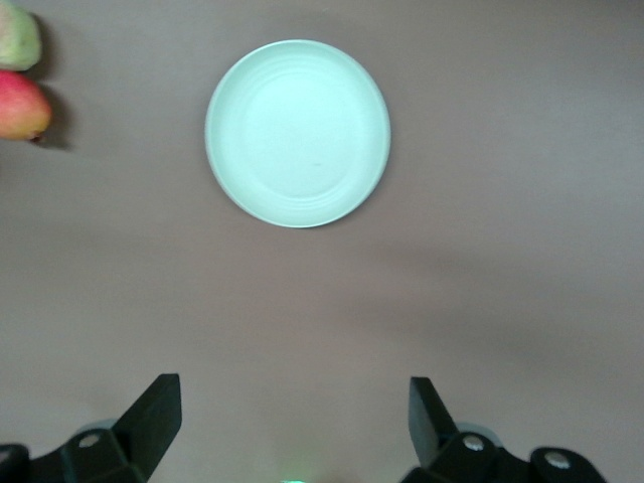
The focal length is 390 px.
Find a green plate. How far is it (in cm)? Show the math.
Position in the image: (299, 133)
Opposite edges: (297, 39), (297, 227)
Size in the image = 227 - 39 = 188 px
Real size ~ 23.1 cm
Distance from the camera = focal length * real size / size in the image = 390 * 23.1 / 188 = 47.9 cm
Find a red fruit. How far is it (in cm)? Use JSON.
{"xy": [19, 106], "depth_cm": 45.5}
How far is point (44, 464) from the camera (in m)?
0.103
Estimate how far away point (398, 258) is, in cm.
54.5
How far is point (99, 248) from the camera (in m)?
0.559
